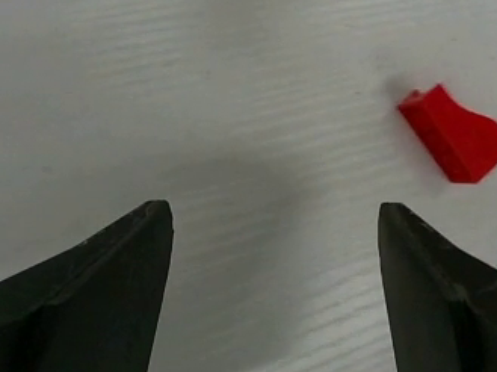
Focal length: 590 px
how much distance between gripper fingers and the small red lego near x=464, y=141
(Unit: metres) 0.064 m
